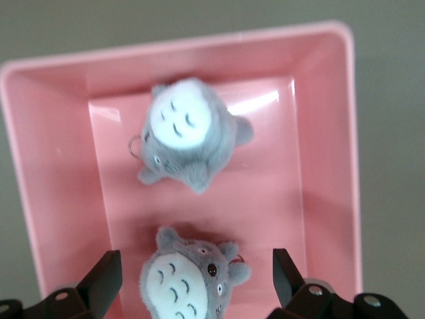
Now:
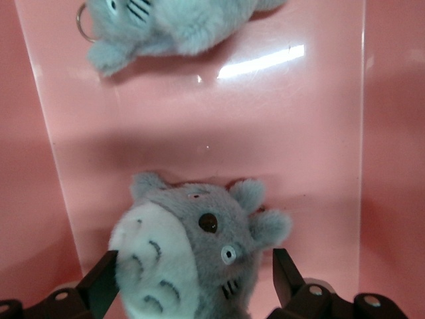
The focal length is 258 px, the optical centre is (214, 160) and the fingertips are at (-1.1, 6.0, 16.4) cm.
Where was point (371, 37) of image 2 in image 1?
[304, 163]
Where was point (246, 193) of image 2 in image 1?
[228, 250]
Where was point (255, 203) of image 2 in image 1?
[232, 257]
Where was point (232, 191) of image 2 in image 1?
[220, 246]
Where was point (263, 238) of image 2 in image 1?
[235, 280]
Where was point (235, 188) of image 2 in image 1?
[221, 245]
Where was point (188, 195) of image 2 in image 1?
[198, 249]
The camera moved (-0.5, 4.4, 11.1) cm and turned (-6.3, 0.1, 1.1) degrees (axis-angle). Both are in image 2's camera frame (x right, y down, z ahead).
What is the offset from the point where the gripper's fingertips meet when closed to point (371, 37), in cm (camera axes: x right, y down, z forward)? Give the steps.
Same point in image 1: (304, 163)
Lens distortion: small
With the camera's turn undone = (304, 163) rotated by (6.3, -0.1, -1.1) degrees = (304, 133)
Disparity in y = 133 − 37 = 96 px
Pixels from centre = 133 − 160 = -27 px
Depth = (focal length × move down − pixels from centre × move ahead) / disparity = (258 × 4.4 − (-27) × 11.1) / 96 = (1135.2 − (-299.7)) / 96 = 1434.9 / 96 = 14.9 cm
Right of the camera ≈ 9.2 cm
Down from the camera ≈ -7.3 cm
Offset = (right, down, depth) − fingertips = (9.2, -7.3, 14.9) − (-1.1, 6.0, 16.4) = (10.3, -13.3, -1.5) cm
Would the fingertips close on that exact spot? no
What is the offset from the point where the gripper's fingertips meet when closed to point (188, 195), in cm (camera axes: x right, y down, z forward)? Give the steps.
Same point in image 1: (198, 249)
Lens distortion: too large to triangulate
Depth ≈ 14.4 cm
Right of the camera = (x − centre x) × depth / focal length = (188 − 214) × 14.4 / 258 = -1.5 cm
Down from the camera = (y − centre y) × depth / focal length = (195 − 160) × 14.4 / 258 = 2.0 cm
Offset = (right, down, depth) − fingertips = (-1.5, 2.0, 14.4) − (-1.1, 6.0, 16.4) = (-0.4, -4.0, -2.0) cm
Would the fingertips close on that exact spot? no
